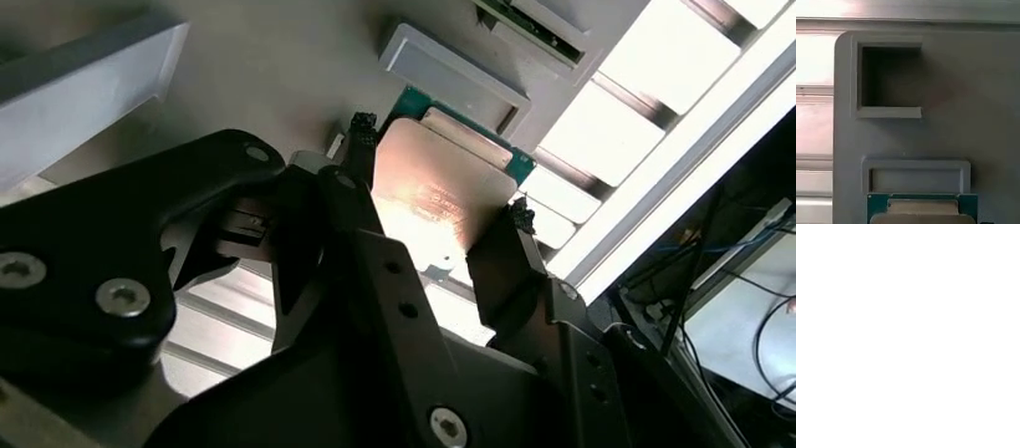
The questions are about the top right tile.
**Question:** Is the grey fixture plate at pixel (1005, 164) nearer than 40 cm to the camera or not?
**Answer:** yes

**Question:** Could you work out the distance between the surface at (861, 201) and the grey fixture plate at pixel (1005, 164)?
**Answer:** 8.4 cm

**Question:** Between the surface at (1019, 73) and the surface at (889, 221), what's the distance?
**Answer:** 11.6 cm

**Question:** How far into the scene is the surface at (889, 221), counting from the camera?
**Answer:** 15.0 cm

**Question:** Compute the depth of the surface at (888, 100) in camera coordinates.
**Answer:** 21.3 cm

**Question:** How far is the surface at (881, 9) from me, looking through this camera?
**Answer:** 21.8 cm

